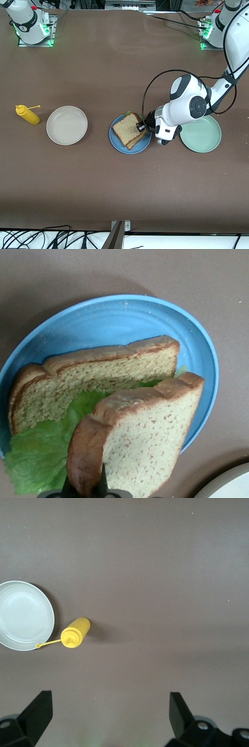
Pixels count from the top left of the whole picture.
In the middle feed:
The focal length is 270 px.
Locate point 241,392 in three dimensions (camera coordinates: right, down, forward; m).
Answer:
(0.131, 0.021, 0.309)

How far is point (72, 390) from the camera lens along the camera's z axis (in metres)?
0.20

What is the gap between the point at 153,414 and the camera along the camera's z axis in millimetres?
177

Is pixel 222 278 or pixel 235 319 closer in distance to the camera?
pixel 222 278

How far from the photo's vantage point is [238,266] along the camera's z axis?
0.23 metres

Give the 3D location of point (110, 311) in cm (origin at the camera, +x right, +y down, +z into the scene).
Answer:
(-1.0, -4.6, 19.8)

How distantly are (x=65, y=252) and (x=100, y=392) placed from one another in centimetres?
10.3

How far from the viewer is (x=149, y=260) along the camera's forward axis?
0.20 meters

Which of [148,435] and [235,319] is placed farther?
[235,319]

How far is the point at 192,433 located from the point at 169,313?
13.1 cm

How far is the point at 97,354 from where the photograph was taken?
0.661ft

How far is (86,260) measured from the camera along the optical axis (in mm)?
183

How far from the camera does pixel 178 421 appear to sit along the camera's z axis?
0.656 feet

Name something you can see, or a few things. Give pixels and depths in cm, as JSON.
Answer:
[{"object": "top bread slice", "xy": [140, 440], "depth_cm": 17.8}]

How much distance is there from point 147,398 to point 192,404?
0.156 ft

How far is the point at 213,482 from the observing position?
0.36 metres

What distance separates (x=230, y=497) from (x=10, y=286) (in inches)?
16.67

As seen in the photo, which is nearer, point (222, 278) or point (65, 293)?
point (65, 293)
